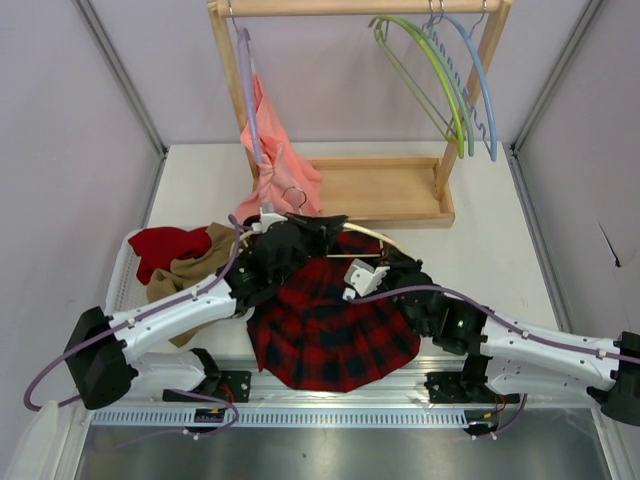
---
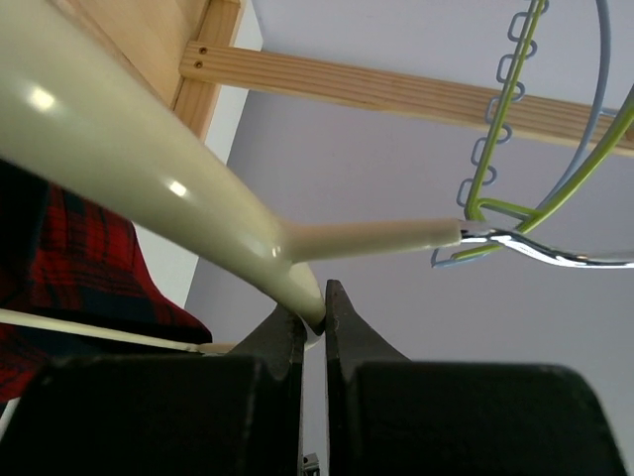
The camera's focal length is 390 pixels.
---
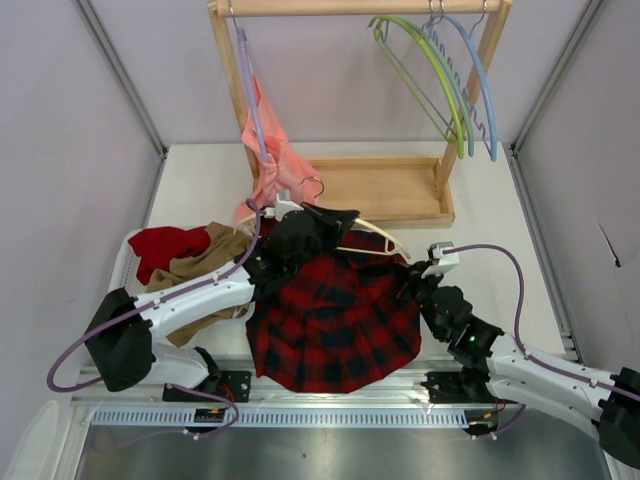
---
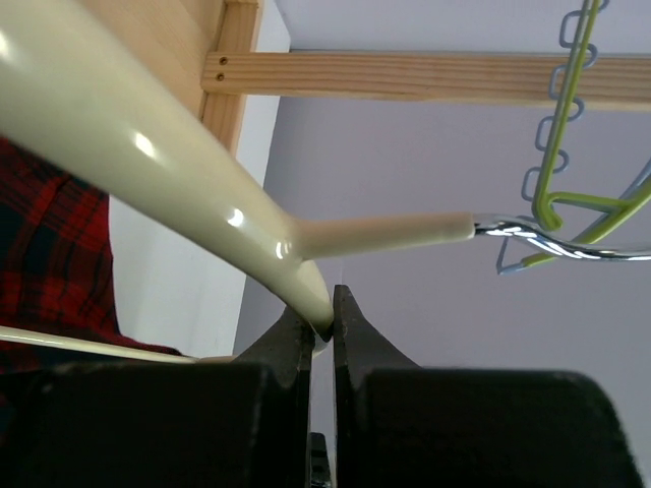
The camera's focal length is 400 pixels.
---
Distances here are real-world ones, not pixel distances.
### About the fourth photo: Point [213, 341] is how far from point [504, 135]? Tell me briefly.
Estimated: 60.5 centimetres.

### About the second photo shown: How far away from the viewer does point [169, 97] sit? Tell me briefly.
Roughly 47.9 centimetres.

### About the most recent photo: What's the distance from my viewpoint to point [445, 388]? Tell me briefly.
3.4 centimetres or so.

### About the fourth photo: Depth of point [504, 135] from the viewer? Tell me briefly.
Somewhere near 70.3 centimetres.

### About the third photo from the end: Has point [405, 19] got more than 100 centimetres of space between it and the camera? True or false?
false

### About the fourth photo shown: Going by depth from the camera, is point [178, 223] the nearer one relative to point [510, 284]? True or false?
true

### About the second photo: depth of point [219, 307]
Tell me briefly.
That's 74.0 centimetres.

